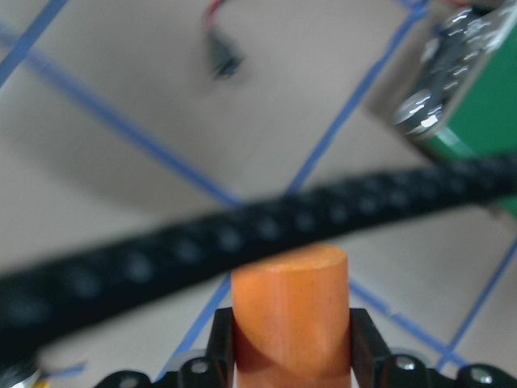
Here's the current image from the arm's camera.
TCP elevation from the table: 172 millimetres
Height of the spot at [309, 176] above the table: 0 millimetres
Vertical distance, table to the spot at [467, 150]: 72 millimetres
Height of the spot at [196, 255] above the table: 131 millimetres
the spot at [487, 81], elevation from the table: 72 millimetres
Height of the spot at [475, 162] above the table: 70 millimetres
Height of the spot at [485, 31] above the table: 51 millimetres
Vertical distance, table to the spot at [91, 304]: 143 millimetres
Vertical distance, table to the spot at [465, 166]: 64 millimetres
